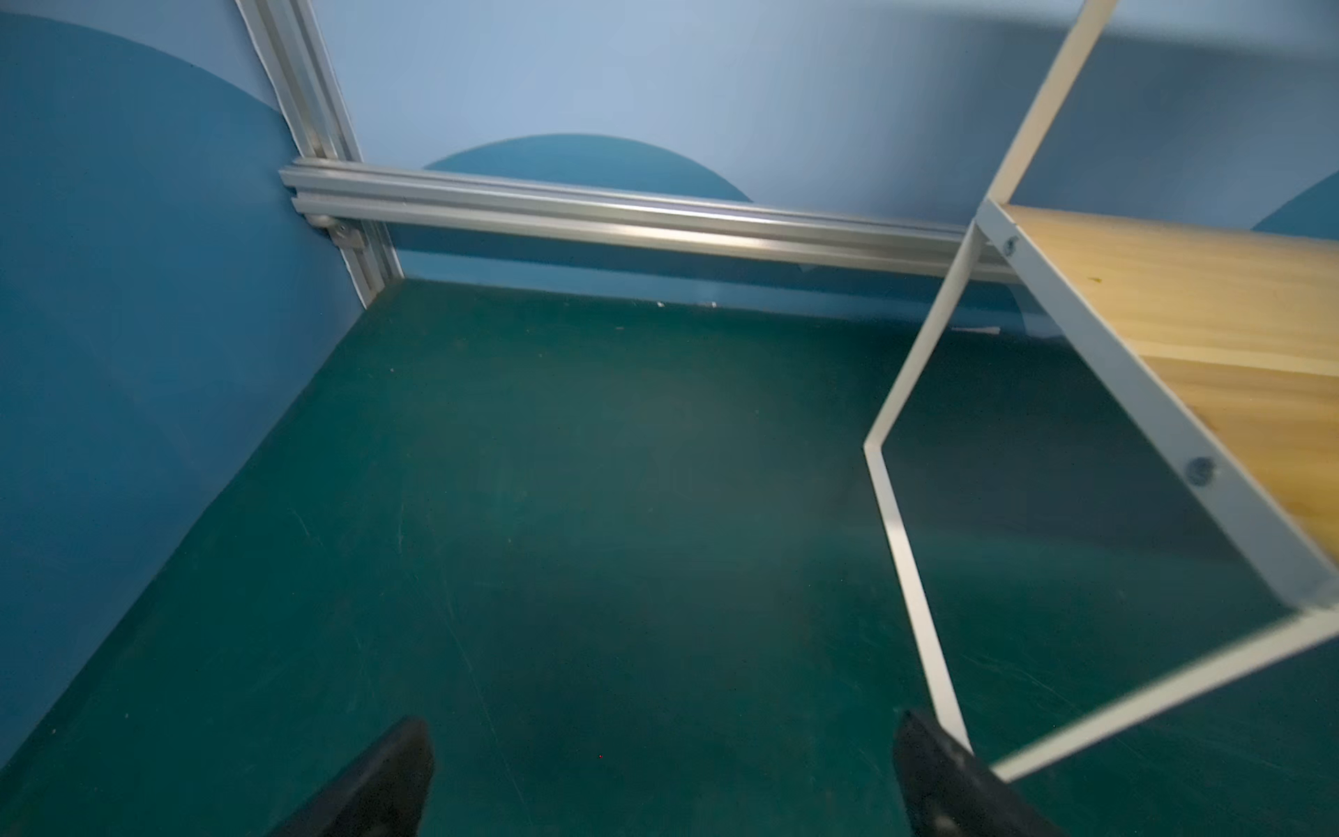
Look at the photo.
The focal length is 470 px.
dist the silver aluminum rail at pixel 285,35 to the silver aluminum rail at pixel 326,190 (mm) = 92
